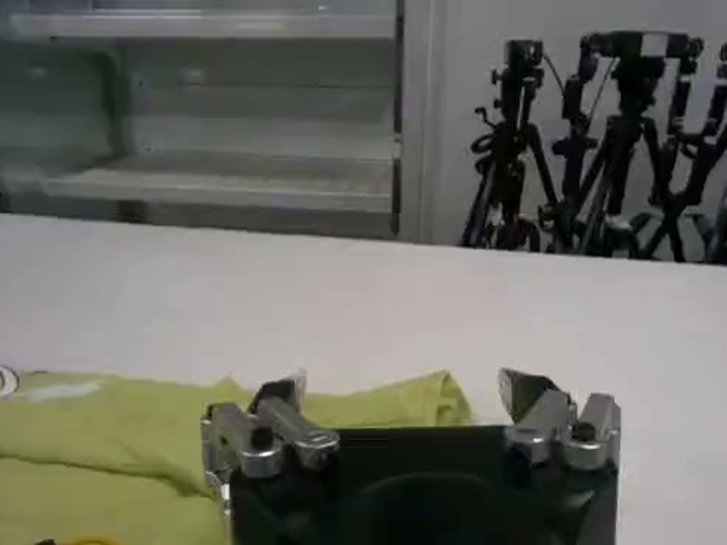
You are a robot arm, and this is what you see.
Prompt: depth of the spot at pixel (x=215, y=341)
Give it in centimetres. A rough figure will do. Say it as you would aloud.
Response: Forty-three centimetres.

Prompt: Depth estimate for the shirt seen at (x=138, y=430), please. Give it in centimetres. A rough figure will do. Say it as you would aloud.
Response: Thirty-two centimetres.

Prompt: What's the distance to the spot at pixel (x=267, y=252) from the camera position? Give it in centimetres. A rough figure will do. Say it as you would aloud.
Response: Sixty-two centimetres.

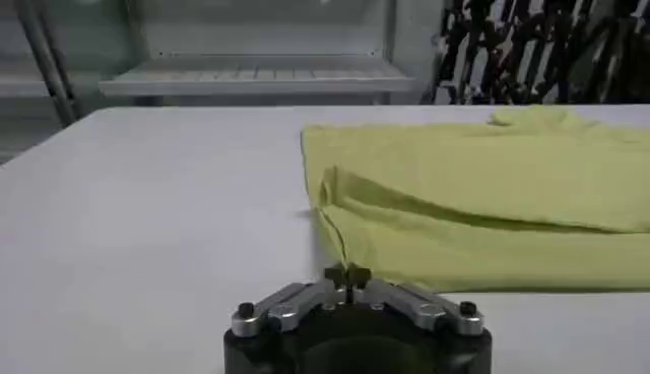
Prompt: depth of the shirt seen at (x=488, y=193)
Give it in centimetres. A rough figure will do. Say it as you would aloud.
Response: Thirty-two centimetres.

Prompt: Depth estimate for the spot at pixel (x=632, y=284), please. Give it in centimetres. A rough figure will do. Say it as you would aloud.
Response: Twenty-two centimetres.

Prompt: What's the distance to the spot at pixel (x=613, y=191) from the camera position? Give it in centimetres. A rough figure will do. Say it as you would aloud.
Response: Thirty-two centimetres.

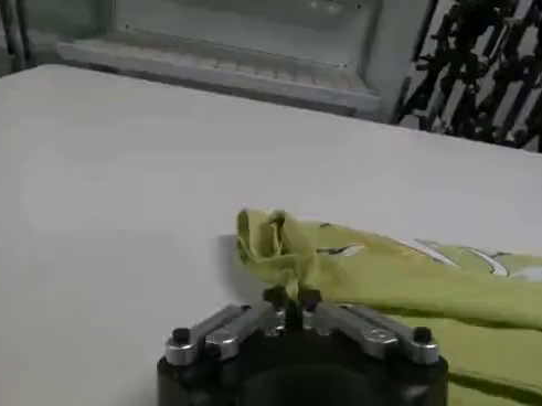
Prompt: depth of the spot at pixel (x=386, y=199)
Give it in centimetres. A rough figure will do. Say it as you would aloud.
Response: Thirty-four centimetres.

Prompt: Depth estimate for the spot at pixel (x=38, y=211), please. Give it in centimetres. A rough figure will do. Say it as you would aloud.
Response: Twenty-five centimetres.

Prompt: What's the distance to the spot at pixel (x=198, y=167) from the camera position? Give it in centimetres. A rough figure will do. Say it as you would aloud.
Response: Thirty-four centimetres.

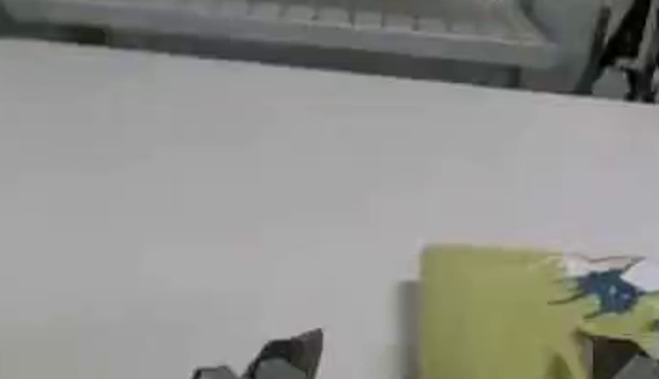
Prompt: depth of the spot at pixel (x=63, y=72)
Give it in centimetres. A rough figure will do. Say it as you would aloud.
Response: Fifty-four centimetres.

Prompt: Depth estimate for the spot at pixel (x=63, y=55), please. Give it in centimetres. A rough figure will do. Say it as you would aloud.
Response: Fifty-eight centimetres.

Prompt: What's the distance to the spot at pixel (x=6, y=134) from the camera position? Give it in centimetres. A rough figure will do. Say it as you would aloud.
Response: Forty-three centimetres.

